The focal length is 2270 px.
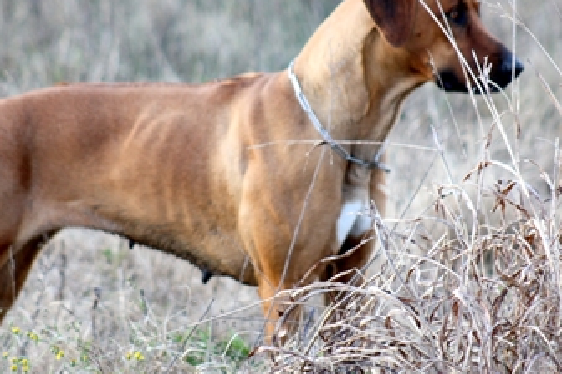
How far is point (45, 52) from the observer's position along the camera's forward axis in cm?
1770

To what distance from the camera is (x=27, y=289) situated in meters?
10.6

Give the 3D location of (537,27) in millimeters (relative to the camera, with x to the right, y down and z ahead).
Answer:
(2012, -1252, 17831)

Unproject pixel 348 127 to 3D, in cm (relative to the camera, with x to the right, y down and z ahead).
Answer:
(24, -21, 820)

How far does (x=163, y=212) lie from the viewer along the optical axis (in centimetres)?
879

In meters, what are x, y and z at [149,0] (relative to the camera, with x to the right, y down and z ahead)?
(-1.07, -1.52, 18.53)

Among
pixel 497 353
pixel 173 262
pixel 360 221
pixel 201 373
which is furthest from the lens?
pixel 173 262

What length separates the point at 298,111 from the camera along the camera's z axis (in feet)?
27.1

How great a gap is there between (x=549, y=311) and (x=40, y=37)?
1319 centimetres

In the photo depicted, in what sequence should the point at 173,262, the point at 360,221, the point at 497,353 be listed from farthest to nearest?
the point at 173,262 → the point at 360,221 → the point at 497,353

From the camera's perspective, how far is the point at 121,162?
8.72m

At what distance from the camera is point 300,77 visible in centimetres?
840

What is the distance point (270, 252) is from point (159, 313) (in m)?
2.06

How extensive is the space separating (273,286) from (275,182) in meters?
0.39

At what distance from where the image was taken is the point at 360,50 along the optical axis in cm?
811

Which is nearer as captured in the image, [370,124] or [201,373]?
[201,373]

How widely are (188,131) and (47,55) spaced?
8783 mm

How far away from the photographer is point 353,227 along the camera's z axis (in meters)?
8.12

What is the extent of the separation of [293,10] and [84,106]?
9476mm

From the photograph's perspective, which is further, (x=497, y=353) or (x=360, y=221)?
(x=360, y=221)

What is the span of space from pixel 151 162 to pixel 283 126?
2.27 feet

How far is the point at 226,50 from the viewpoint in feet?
56.9

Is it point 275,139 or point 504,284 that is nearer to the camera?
point 504,284
